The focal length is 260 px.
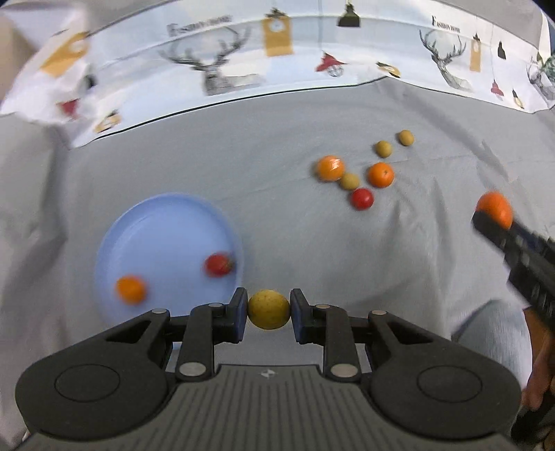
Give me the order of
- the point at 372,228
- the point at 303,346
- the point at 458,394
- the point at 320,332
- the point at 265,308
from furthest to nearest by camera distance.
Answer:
the point at 372,228
the point at 303,346
the point at 265,308
the point at 320,332
the point at 458,394

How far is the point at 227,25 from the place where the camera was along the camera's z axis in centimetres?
37.6

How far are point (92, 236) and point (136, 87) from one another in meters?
0.329

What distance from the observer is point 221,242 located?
0.978ft

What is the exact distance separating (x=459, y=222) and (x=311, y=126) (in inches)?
10.93

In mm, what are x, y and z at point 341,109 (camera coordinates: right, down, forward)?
(122, -211, 398)

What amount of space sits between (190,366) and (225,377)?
0.012 metres

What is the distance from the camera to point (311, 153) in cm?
36.3

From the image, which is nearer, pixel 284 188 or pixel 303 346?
pixel 303 346

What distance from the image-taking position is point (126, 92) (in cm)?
42.1

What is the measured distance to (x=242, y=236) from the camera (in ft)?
1.034

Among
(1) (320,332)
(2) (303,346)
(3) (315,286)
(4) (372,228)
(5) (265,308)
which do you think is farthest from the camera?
(4) (372,228)

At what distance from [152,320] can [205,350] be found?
0.090ft

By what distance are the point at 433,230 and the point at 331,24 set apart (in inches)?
17.75

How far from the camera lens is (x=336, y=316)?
9.8 centimetres

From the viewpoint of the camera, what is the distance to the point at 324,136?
1.231ft

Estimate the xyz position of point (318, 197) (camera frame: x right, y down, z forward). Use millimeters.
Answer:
(63, -45, 336)

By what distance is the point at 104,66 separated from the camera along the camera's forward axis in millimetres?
363

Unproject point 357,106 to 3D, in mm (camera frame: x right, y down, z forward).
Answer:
(154, -222, 401)

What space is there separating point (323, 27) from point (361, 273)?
0.489 meters

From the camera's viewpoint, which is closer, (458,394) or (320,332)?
(458,394)

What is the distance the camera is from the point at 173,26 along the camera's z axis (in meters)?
0.348

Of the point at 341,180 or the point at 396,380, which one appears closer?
the point at 396,380
